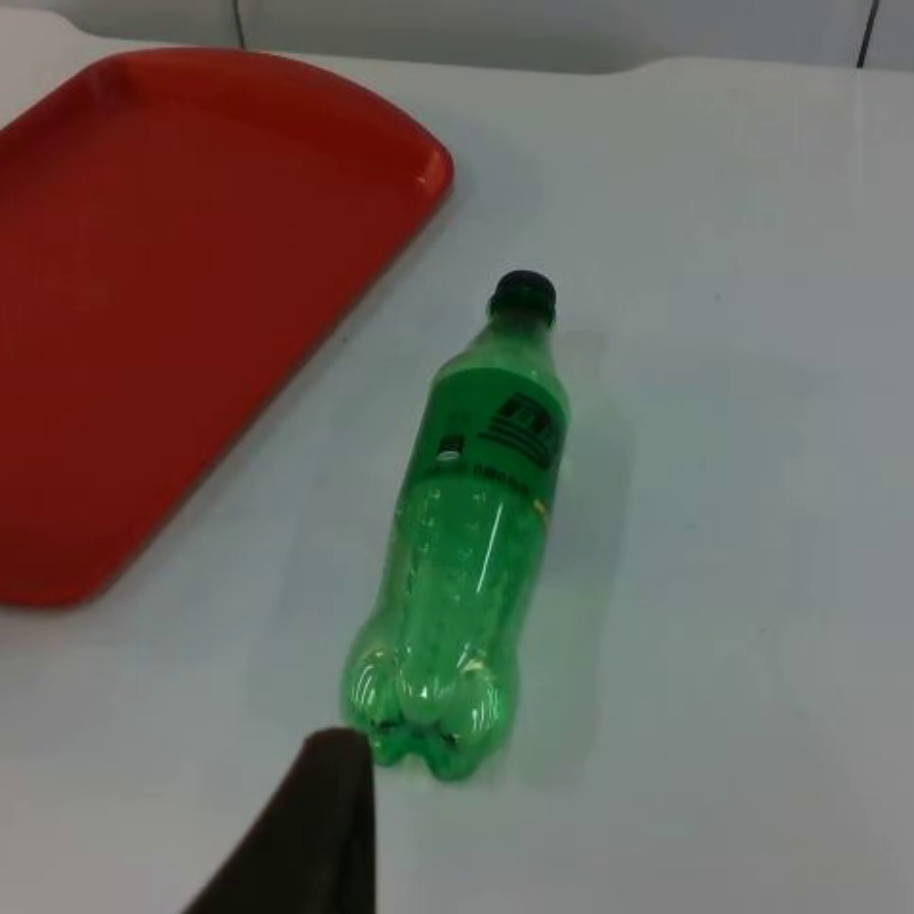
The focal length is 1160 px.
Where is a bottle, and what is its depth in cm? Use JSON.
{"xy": [431, 671], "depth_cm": 40.0}
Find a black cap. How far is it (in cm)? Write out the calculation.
Location: (524, 290)
Opposite edges: (496, 290), (554, 301)
Size in the image = √((554 - 496)² + (301 - 290)²) = 59 px
Actual size ≈ 2.7 cm
Depth = focal length × actual size / size in the image = 1160 × 2.7 / 59 = 53.1 cm
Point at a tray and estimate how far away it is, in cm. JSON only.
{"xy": [58, 332], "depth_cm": 58.2}
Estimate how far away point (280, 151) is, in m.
0.675
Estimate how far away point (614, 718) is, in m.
0.435
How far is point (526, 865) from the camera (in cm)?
40.1
